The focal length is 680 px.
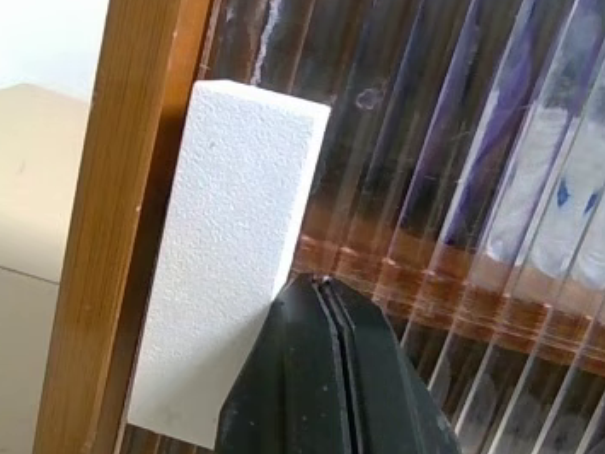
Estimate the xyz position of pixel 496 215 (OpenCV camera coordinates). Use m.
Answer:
(0.032, -0.002, 0.112)

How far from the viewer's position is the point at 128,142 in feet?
0.307

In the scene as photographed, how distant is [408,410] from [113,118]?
0.183 feet

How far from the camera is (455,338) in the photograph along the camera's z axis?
0.113 metres

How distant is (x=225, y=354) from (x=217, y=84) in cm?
3.9

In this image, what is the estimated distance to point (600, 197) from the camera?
0.361ft

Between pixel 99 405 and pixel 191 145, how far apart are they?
4.3 centimetres

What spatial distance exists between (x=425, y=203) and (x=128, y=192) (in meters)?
0.046

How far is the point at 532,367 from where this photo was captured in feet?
0.390

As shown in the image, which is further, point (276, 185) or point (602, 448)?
point (602, 448)

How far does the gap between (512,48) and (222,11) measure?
0.044 metres

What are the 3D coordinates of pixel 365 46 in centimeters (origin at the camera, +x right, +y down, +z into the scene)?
(0.9, -2.7, 10.3)

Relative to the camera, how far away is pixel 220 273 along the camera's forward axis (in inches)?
3.80

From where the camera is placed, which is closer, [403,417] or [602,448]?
[403,417]

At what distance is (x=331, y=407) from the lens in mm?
71

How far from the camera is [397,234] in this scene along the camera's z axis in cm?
11.0

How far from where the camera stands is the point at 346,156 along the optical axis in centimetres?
10.8

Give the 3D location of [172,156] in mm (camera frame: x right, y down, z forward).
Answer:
(-19, -10, 98)

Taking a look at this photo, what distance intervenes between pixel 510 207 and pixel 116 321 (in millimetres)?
66

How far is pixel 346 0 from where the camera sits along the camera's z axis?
10.2 cm

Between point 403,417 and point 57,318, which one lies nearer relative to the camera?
point 403,417
